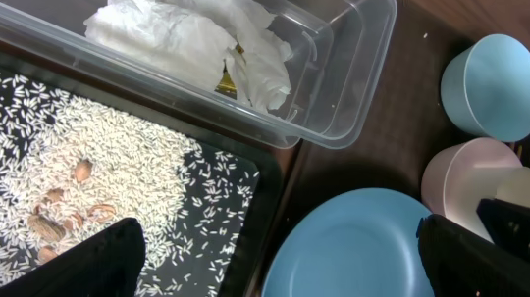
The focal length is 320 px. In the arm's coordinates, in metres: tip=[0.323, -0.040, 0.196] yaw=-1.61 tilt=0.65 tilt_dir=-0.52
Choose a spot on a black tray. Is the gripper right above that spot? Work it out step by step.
Black tray: pixel (249, 244)
Spot straight below the gripper: (202, 181)
Error right in the picture: about 0.044 m
Error up in the picture: about -0.058 m
Picture right, in the arm's axes = (cos(yaw), sin(yaw)) = (cos(-1.61), sin(-1.61)) = (-0.039, -0.999)
Picture up, in the arm's axes = (-sin(yaw), cos(yaw)) = (0.999, -0.039)
Move = error right * picture right + error up * picture up = 0.044 * (-0.039, -0.999) + (-0.058) * (0.999, -0.039) = (-0.060, -0.042) m
Goal = tip + move = (0.323, -0.040) + (-0.060, -0.042) = (0.263, -0.082) m
Length of the move = sqrt((-0.060)^2 + (-0.042)^2) = 0.073 m
Lined up (within 0.02 m)? 0.073 >= 0.02, so no
